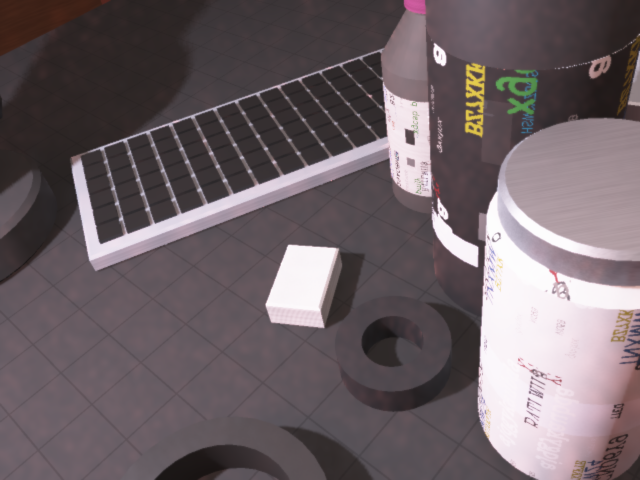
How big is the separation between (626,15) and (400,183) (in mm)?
198

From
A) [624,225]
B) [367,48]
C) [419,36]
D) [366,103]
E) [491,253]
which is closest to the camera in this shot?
[624,225]

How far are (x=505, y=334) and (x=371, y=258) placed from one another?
170 millimetres

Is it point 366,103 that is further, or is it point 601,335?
point 366,103

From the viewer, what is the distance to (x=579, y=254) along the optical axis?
181 millimetres

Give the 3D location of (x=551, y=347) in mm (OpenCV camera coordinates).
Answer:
(78, 36, 210)

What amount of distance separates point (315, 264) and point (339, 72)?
220mm

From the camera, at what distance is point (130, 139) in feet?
1.644

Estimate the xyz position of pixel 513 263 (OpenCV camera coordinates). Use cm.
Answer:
(6.3, 0.8, 20.3)

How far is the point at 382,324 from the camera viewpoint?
0.339m

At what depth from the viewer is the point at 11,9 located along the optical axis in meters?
2.359

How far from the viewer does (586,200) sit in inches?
7.58

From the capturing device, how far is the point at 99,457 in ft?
1.057

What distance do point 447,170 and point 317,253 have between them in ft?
0.359

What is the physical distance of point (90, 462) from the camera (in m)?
0.321

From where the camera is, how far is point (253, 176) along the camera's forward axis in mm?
448

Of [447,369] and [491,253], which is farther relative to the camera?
[447,369]

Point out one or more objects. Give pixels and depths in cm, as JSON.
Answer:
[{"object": "block", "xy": [305, 286], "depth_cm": 36.0}]
